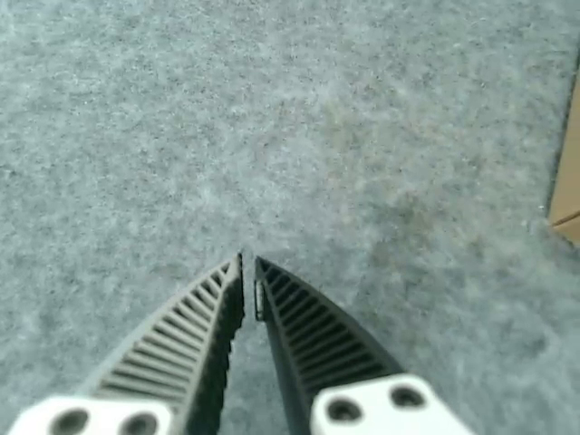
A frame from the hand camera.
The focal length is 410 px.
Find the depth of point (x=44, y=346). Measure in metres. about 0.15 m
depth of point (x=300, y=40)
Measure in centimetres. about 21 cm
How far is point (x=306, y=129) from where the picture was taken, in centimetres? about 19 cm
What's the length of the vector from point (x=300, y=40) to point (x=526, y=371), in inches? about 7 in
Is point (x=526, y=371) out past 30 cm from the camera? no
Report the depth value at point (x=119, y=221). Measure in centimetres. about 17 cm
